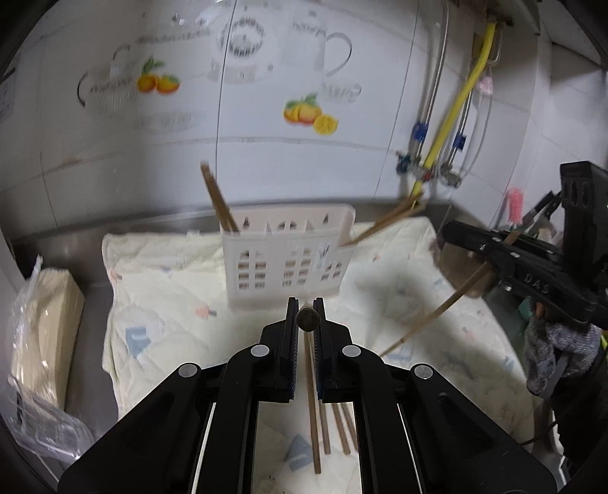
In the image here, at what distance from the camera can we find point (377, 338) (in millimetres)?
335

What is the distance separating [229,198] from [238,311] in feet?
0.603

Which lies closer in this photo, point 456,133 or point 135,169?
point 135,169

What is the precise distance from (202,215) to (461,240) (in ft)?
1.121

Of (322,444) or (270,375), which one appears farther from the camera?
(322,444)

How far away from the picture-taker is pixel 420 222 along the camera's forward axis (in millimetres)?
566

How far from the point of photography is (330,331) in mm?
94

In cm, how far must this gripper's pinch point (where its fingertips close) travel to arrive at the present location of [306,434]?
20.0

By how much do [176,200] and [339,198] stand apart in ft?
1.004

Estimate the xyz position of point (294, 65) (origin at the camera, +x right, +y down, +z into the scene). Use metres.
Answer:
(-0.018, -0.268, 0.273)

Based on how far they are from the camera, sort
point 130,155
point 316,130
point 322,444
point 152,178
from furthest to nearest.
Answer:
point 316,130 → point 152,178 → point 130,155 → point 322,444

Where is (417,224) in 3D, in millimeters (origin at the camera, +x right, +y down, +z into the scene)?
(287, -54, 561)

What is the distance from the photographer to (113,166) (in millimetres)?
248

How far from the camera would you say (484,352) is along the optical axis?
31.5 cm

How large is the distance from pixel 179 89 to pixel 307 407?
44.7cm

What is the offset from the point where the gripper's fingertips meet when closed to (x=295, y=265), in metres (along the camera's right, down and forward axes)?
(-0.015, -0.008, 0.183)

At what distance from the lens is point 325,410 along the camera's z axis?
9.25 inches

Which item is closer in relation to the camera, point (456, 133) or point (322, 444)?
point (322, 444)

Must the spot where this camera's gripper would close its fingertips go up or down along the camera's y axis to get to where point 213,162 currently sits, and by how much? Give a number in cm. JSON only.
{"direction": "up", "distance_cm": 16.1}

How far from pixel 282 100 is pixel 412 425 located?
0.381 metres

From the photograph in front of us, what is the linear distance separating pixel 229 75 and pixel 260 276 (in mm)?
289

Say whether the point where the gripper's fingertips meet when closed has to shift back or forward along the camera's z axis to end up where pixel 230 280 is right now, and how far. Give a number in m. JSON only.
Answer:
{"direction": "forward", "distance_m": 0.173}

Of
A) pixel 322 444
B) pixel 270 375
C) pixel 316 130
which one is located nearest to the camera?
pixel 270 375

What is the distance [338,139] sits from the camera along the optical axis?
38.1 cm

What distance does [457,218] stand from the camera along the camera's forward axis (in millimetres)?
594

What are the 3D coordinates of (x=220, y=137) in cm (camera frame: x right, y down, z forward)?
(-12.7, -16.0, 30.5)

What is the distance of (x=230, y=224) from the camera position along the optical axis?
243 mm
